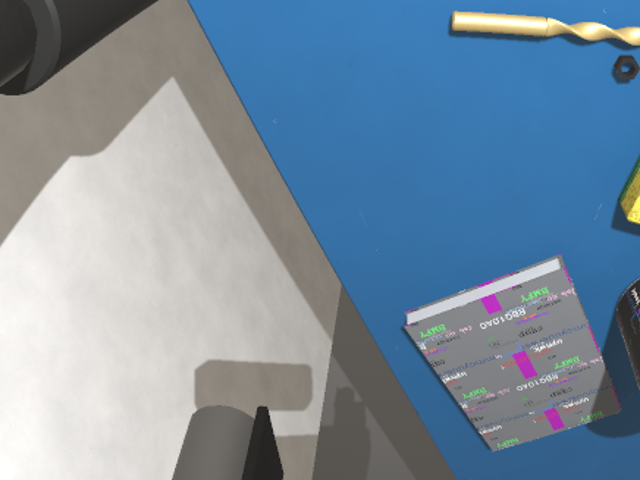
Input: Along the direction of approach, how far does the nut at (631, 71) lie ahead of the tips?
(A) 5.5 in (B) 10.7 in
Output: (B)
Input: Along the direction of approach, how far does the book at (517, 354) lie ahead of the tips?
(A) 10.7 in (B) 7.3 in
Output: (A)
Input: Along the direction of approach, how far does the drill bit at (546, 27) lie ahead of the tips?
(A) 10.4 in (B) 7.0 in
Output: (A)
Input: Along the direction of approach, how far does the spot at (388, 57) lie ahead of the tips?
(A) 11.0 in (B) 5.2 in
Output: (A)
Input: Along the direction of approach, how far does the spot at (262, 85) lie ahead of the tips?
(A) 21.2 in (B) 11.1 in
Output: (B)
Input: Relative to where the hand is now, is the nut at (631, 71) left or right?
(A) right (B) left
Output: (A)
